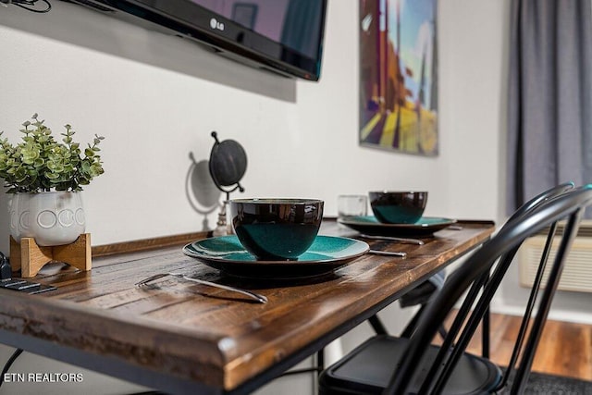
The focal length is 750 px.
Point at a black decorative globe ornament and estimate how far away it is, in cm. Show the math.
Pixel: (227, 174)
Opposite edges: (223, 235), (228, 140)
Apparent span = √((228 − 223)² + (235 − 140)²) = 95 px
Actual span ≈ 20.3 cm
Distance = focal length × actual span / apparent span = 750 × 20.3 / 95 = 160.3 cm
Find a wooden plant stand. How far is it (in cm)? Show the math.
Pixel: (47, 254)
Opposite edges: (10, 258), (90, 252)
Apparent span = √((90 − 10)² + (258 − 252)²) = 80 px
Actual span ≈ 12.0 cm
Distance = focal length × actual span / apparent span = 750 × 12.0 / 80 = 112.5 cm
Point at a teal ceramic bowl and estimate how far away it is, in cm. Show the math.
Pixel: (276, 226)
Opposite edges: (232, 225), (319, 227)
Apparent span = √((319 − 232)² + (227 − 225)²) = 87 px
Actual span ≈ 12.1 cm
Distance = focal length × actual span / apparent span = 750 × 12.1 / 87 = 104.3 cm
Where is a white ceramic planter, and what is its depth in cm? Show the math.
Pixel: (46, 216)
Opposite edges: (9, 215), (84, 219)
Apparent span = √((84 − 9)² + (219 − 215)²) = 75 px
Actual span ≈ 11.1 cm
Distance = focal length × actual span / apparent span = 750 × 11.1 / 75 = 111.0 cm
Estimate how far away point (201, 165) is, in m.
1.641
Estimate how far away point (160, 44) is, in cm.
152.6
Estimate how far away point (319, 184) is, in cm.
218.4
